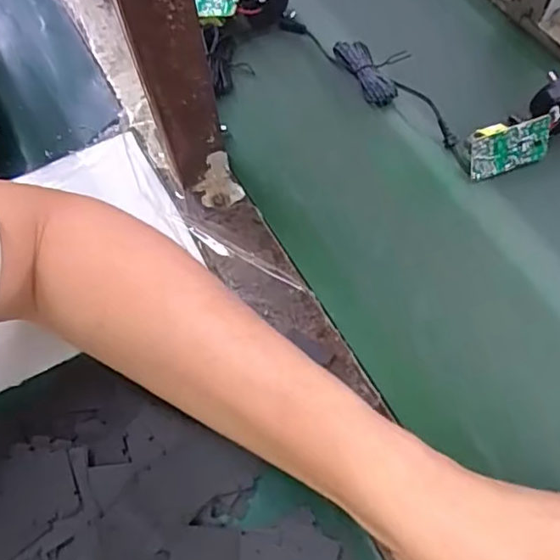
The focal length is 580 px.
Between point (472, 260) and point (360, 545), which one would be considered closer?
point (360, 545)

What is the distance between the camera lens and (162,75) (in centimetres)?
35.2

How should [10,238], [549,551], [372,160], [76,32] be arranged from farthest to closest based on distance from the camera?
[76,32] > [372,160] > [10,238] > [549,551]

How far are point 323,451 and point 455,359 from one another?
0.550ft

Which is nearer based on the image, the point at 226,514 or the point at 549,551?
the point at 549,551

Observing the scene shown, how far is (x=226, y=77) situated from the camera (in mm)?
503

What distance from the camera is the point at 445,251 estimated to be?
42.0cm

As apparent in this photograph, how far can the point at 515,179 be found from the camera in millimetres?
450

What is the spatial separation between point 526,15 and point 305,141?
0.799ft

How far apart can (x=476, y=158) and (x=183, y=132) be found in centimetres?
21.6

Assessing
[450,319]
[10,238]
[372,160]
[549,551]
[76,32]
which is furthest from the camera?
[76,32]

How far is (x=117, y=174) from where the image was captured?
0.45 metres

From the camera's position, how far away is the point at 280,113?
48.5cm

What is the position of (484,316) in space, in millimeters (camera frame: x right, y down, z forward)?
(138, 24, 395)

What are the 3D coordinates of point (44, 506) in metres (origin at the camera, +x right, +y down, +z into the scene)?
(-0.132, 0.126, 0.327)

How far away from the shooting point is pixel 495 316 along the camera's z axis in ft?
1.29

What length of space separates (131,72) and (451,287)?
1.098ft

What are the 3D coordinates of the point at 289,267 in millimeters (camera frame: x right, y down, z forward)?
(7, -9, 415)

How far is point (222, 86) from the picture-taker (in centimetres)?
50.0

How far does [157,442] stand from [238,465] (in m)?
0.05

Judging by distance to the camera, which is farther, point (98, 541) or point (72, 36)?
point (72, 36)

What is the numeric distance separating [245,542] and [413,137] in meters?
0.32

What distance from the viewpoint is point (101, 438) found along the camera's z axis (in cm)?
35.5
